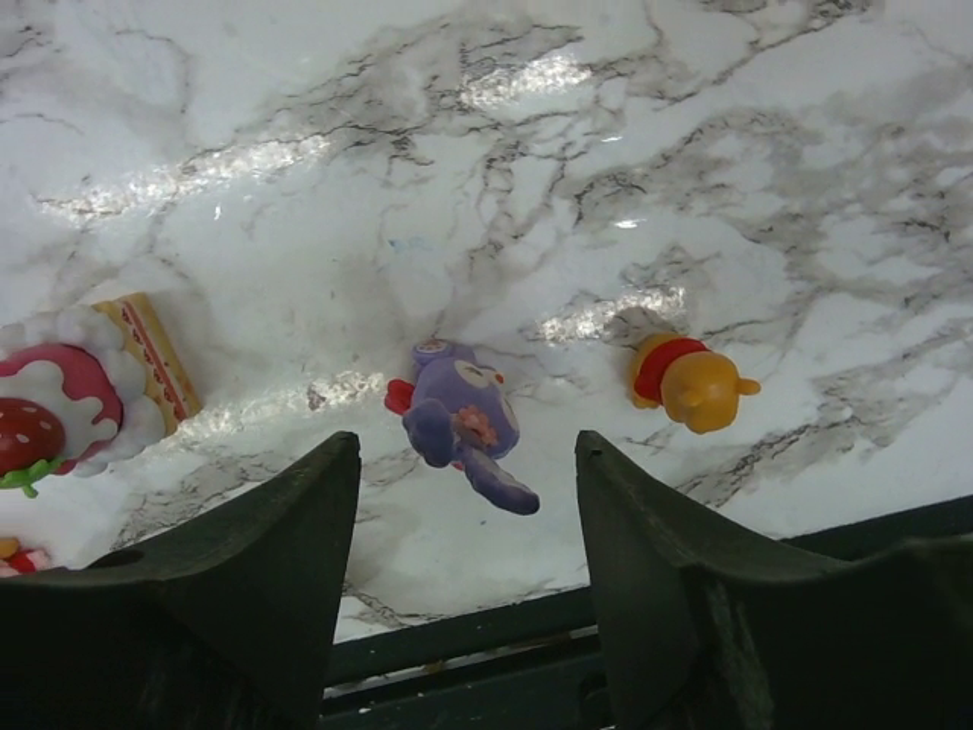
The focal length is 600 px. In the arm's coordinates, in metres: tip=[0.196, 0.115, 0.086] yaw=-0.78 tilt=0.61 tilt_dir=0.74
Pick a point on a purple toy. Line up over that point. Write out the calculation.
Purple toy: pixel (459, 422)
Going straight down, the gripper lands at: (466, 437)
Offset right in the picture ≈ -0.001 m
Offset up in the picture ≈ 0.001 m
Picture right, in the arm's axes = (cos(yaw), sin(yaw)) = (cos(-0.78), sin(-0.78)) = (0.711, -0.703)
Picture up, in the arm's axes = (-sin(yaw), cos(yaw)) = (0.703, 0.711)
Move = offset right × picture right + offset up × picture up = -0.001 × (0.711, -0.703) + 0.001 × (0.703, 0.711) = (0.000, 0.001) m
New position = tip + move = (0.196, 0.115) + (0.000, 0.001) = (0.196, 0.116) m
Distance to move = √(0.000² + 0.001²) = 0.001 m
Lined up already (within 0.02 m)? 0.001 < 0.02, so yes
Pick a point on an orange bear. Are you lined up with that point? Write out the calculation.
Orange bear: pixel (692, 384)
Going straight down, the gripper lands at: (466, 437)
Offset right in the picture ≈ 0.070 m
Offset up in the picture ≈ 0.005 m
Picture right, in the arm's axes = (cos(yaw), sin(yaw)) = (cos(-0.78), sin(-0.78)) = (0.711, -0.703)
Picture up, in the arm's axes = (-sin(yaw), cos(yaw)) = (0.703, 0.711)
Move = offset right × picture right + offset up × picture up = 0.070 × (0.711, -0.703) + 0.005 × (0.703, 0.711) = (0.053, -0.046) m
New position = tip + move = (0.196, 0.115) + (0.053, -0.046) = (0.249, 0.069) m
Distance to move = √(0.053² + (-0.046)²) = 0.070 m
Lined up (within 0.02 m)? 0.070 ≥ 0.02, so no
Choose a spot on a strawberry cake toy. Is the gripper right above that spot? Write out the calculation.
Strawberry cake toy: pixel (61, 403)
Going straight down, the gripper lands at: (466, 437)
Offset right in the picture ≈ -0.110 m
Offset up in the picture ≈ 0.008 m
Picture right, in the arm's axes = (cos(yaw), sin(yaw)) = (cos(-0.78), sin(-0.78)) = (0.711, -0.703)
Picture up, in the arm's axes = (-sin(yaw), cos(yaw)) = (0.703, 0.711)
Move = offset right × picture right + offset up × picture up = -0.110 × (0.711, -0.703) + 0.008 × (0.703, 0.711) = (-0.073, 0.083) m
New position = tip + move = (0.196, 0.115) + (-0.073, 0.083) = (0.123, 0.198) m
Distance to move = √((-0.073)² + 0.083²) = 0.111 m
Lined up (within 0.02 m)? 0.111 ≥ 0.02, so no
